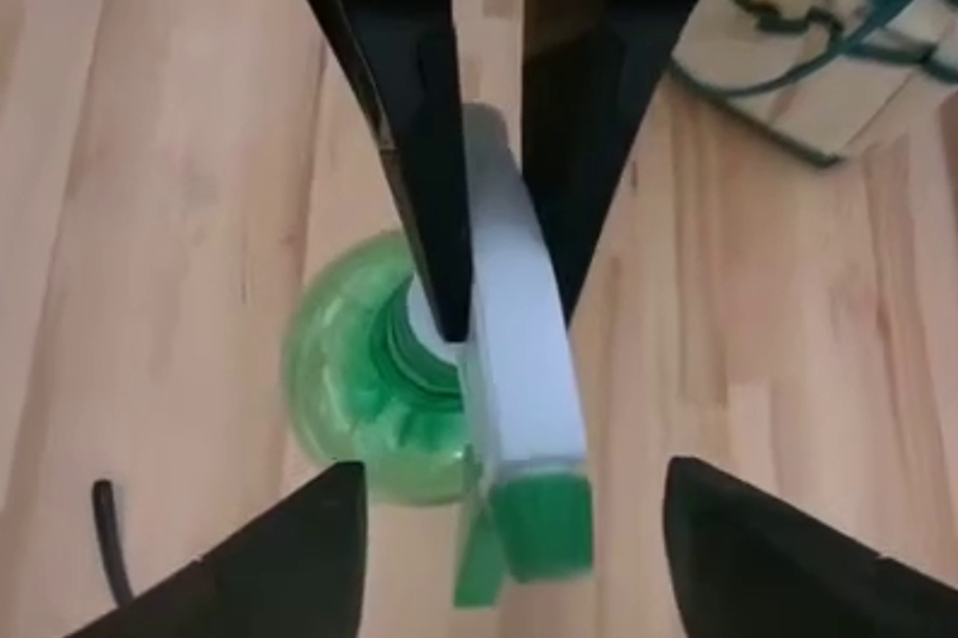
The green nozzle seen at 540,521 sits 6 millimeters from the gripper's fingertips.
